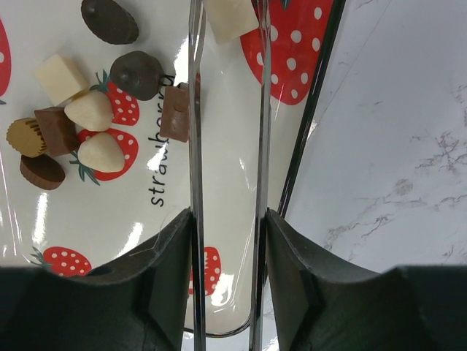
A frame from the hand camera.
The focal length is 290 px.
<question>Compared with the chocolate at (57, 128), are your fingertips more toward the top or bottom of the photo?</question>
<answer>bottom</answer>
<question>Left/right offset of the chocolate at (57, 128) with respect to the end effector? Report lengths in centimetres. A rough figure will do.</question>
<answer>left 13 cm</answer>
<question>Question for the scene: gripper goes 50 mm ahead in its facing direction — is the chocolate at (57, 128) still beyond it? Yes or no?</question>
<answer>yes</answer>
